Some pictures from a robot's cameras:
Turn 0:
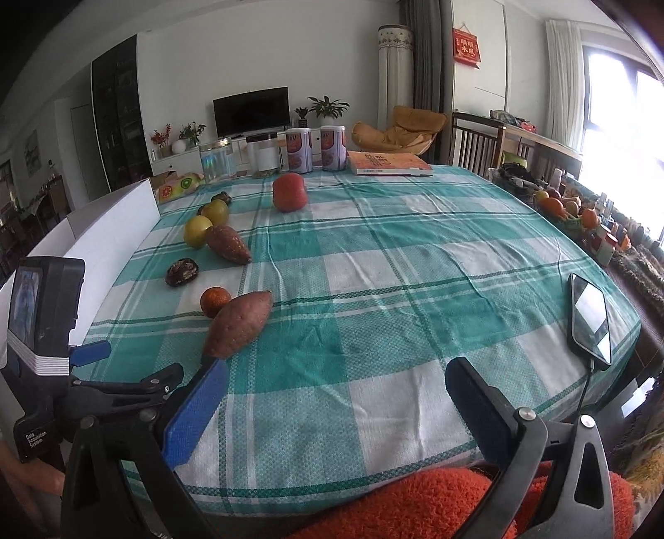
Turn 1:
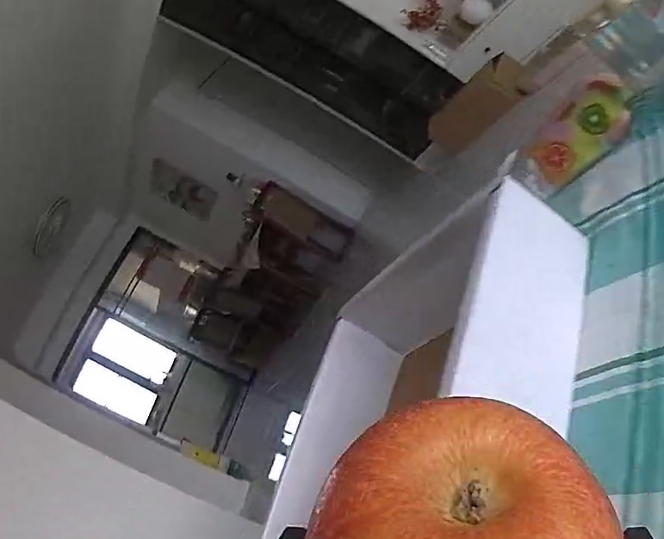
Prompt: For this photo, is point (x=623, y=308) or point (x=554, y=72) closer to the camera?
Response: point (x=623, y=308)

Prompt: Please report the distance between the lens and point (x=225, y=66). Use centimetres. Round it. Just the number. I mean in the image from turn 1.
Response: 427

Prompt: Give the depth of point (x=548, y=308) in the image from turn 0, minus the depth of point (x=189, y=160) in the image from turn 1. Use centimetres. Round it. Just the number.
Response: -457

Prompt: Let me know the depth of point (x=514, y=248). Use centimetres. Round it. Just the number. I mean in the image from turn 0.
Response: 33

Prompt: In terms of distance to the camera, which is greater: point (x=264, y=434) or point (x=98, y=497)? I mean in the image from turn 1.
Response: point (x=264, y=434)

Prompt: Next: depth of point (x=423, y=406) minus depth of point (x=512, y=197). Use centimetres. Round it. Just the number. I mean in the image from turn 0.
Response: -35

